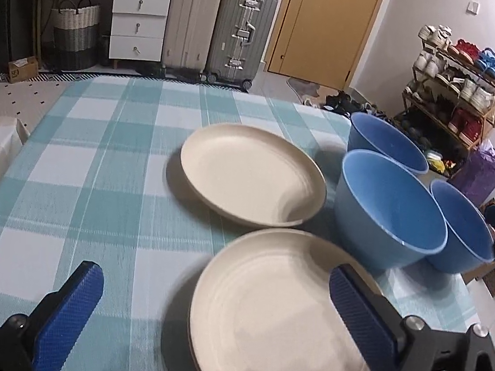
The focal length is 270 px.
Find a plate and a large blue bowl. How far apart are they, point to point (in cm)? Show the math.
Plate: at (258, 180), depth ≈ 41.3 cm
Large blue bowl: at (390, 221), depth ≈ 37.7 cm
Gap in the image plane ≈ 23.4 cm
Depth gap = 41.3 − 37.7 = 3.6 cm
Distance = √(gap in the image plane² + depth gap²) = √(23.4² + 3.6²) = 23.7 cm
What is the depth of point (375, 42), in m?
2.396
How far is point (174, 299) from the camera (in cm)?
25.3
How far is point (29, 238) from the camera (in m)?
0.256
